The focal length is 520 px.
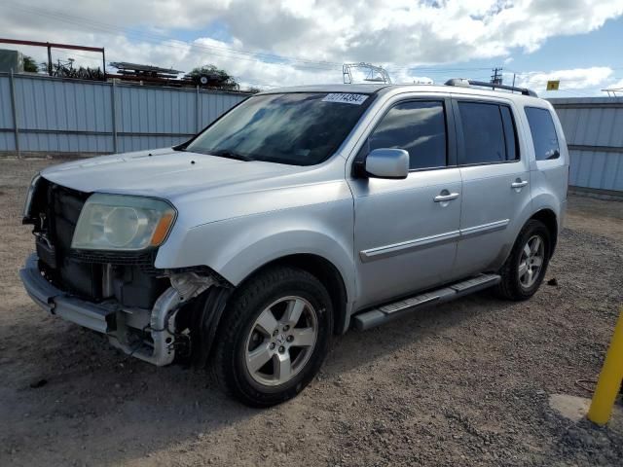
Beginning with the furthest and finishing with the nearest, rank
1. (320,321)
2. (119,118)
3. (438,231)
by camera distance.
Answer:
(119,118) → (438,231) → (320,321)

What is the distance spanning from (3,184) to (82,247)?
9233mm

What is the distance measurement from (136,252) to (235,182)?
0.65 metres

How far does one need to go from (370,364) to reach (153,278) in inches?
69.8

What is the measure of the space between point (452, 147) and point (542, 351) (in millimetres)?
1737

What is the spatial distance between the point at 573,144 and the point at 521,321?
1118 centimetres

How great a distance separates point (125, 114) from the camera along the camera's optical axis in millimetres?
16891

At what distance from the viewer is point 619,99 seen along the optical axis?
509 inches

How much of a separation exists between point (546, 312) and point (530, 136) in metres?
1.66

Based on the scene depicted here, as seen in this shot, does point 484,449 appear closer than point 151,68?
Yes

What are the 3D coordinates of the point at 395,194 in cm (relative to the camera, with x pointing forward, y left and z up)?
(345, -56, 26)

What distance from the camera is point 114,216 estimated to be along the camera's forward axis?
103 inches

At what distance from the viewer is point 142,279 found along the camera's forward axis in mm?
2650

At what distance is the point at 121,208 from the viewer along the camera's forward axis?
2600 mm

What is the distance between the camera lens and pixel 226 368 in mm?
2785

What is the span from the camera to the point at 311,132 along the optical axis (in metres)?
3.50

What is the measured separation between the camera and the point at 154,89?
17.2m

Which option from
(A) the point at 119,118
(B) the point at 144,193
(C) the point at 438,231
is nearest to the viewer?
(B) the point at 144,193

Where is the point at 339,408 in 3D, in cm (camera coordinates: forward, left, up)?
(313, -17, -105)

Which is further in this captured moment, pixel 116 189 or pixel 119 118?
pixel 119 118

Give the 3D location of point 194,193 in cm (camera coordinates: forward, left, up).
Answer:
(263, 59, 20)

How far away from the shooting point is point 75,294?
2.94m
